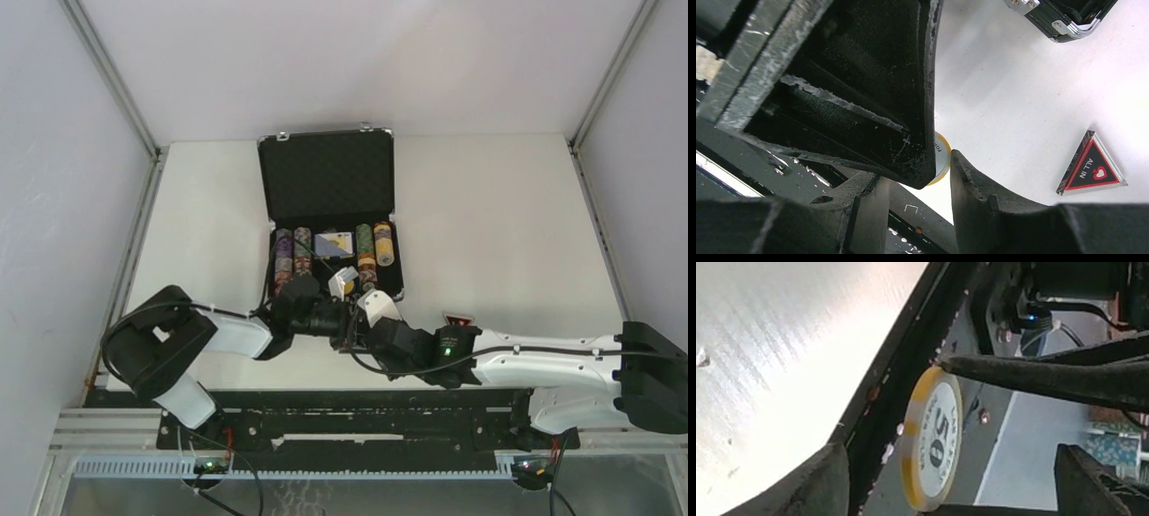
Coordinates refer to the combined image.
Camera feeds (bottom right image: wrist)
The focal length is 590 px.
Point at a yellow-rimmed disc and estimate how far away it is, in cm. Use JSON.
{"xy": [934, 440], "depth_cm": 15.6}
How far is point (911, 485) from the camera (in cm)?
14.6
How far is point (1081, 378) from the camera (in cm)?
14.1
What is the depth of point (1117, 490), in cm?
10.7
